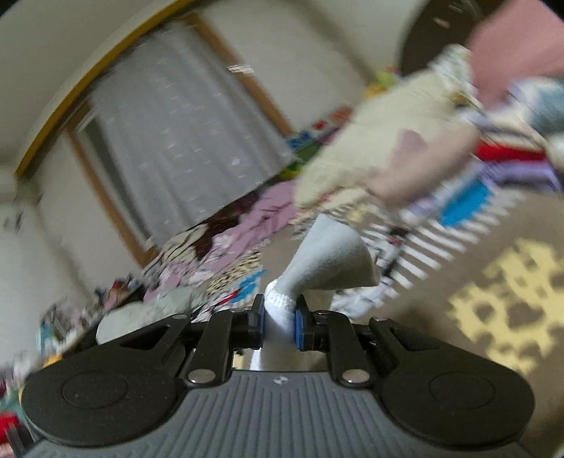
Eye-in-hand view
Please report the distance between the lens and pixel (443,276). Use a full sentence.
In camera coordinates, pixel (443,276) has a depth of 0.8 feet.
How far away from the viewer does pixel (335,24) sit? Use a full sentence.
Measured from the camera, pixel (335,24) is 4.6 feet away.
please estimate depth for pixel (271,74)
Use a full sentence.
Measured from the camera, pixel (271,74) is 5.1 feet away.
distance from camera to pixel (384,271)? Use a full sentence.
Measured from the camera, pixel (384,271) is 1.1 feet away.
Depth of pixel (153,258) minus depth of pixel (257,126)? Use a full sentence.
In this image, pixel (153,258) is behind pixel (257,126) by roughly 0.8 feet.
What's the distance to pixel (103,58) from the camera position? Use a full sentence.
As far as I can tell, pixel (103,58) is 4.4 feet from the camera.
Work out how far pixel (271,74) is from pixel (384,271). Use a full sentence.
The estimated distance from pixel (384,271) to pixel (271,74) is 5.6 feet.
